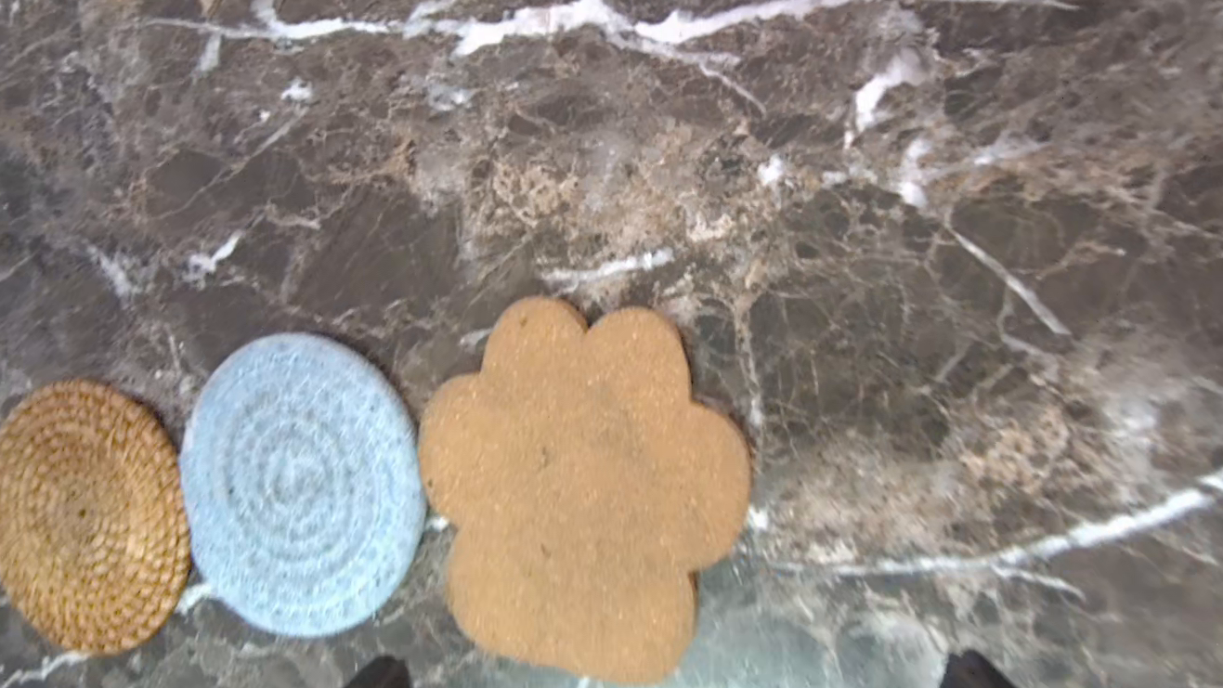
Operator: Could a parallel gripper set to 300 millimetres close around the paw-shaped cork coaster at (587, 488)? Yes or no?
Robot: yes
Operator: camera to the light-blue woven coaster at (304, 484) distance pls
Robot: 235 millimetres
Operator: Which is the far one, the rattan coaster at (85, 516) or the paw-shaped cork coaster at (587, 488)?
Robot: the rattan coaster
